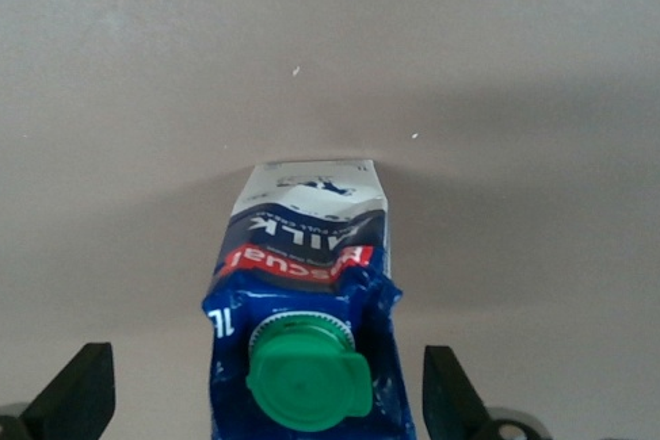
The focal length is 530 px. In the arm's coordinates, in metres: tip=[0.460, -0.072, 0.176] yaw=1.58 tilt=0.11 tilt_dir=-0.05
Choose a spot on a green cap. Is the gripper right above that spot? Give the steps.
Green cap: at (311, 381)
Spot straight below the gripper: (268, 376)
Offset right in the picture ≈ 0.013 m
Offset up in the picture ≈ 0.011 m
Picture right, in the arm's axes = (cos(yaw), sin(yaw)) = (cos(1.58), sin(1.58)) = (-0.009, 1.000)
Picture up, in the arm's axes = (-sin(yaw), cos(yaw)) = (-1.000, -0.009)
Move = offset right × picture right + offset up × picture up = 0.013 × (-0.009, 1.000) + 0.011 × (-1.000, -0.009) = (-0.011, 0.013) m
Target = tip + move = (0.460, -0.072) + (-0.011, 0.013) = (0.449, -0.059) m
Distance to move = √((-0.011)² + 0.013²) = 0.017 m
Lined up (within 0.02 m)? 0.017 < 0.02, so yes
